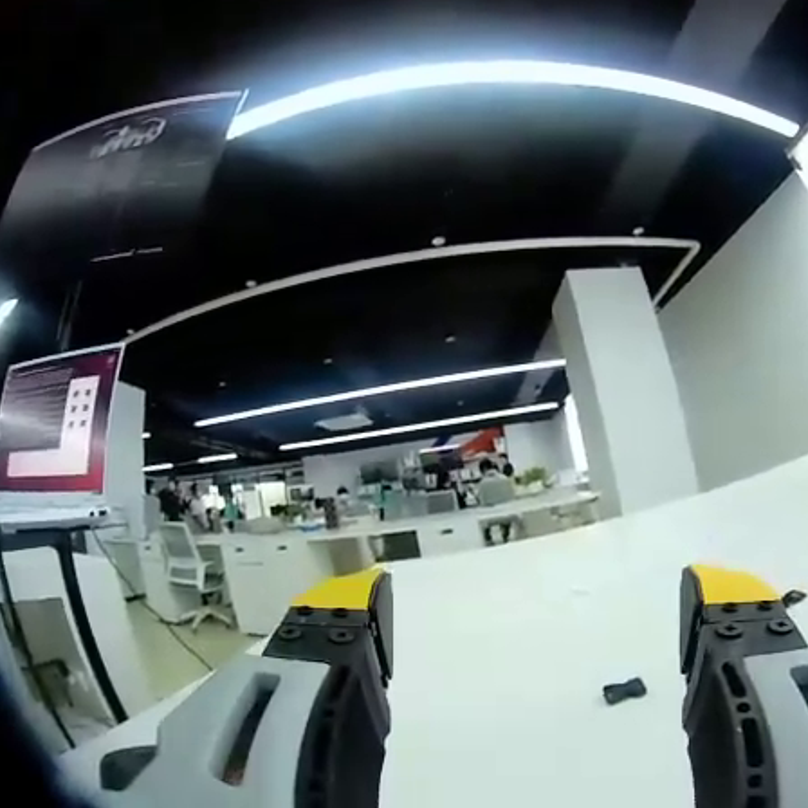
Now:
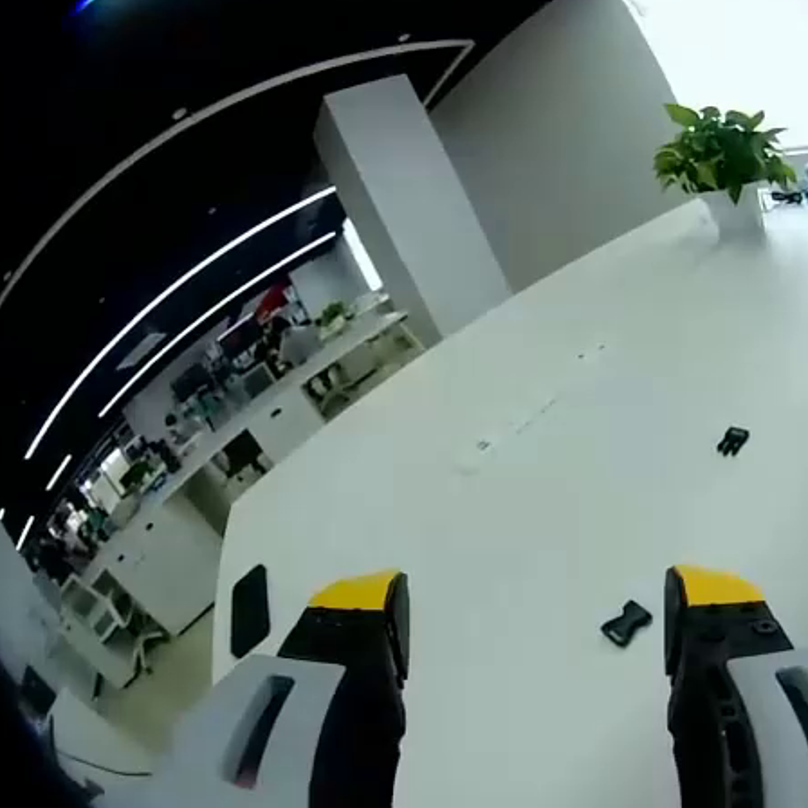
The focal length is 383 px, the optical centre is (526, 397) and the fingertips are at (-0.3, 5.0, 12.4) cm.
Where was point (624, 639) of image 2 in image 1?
[617, 700]
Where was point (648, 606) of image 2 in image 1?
[646, 682]
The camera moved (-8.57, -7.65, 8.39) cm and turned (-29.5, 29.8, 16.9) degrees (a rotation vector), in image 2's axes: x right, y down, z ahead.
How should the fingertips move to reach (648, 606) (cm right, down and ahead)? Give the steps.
Same point in image 1: (646, 682)
Lens distortion: too large to triangulate
Estimated depth ≈ 20.8 cm
Right of the camera ≈ 7.7 cm
Down from the camera ≈ 13.3 cm
Offset = (right, down, depth) − fingertips = (7.7, 13.3, 20.8) − (-0.3, 5.0, 12.4) = (8.0, 8.3, 8.4) cm
If I closed now, would that point be between the fingertips? no
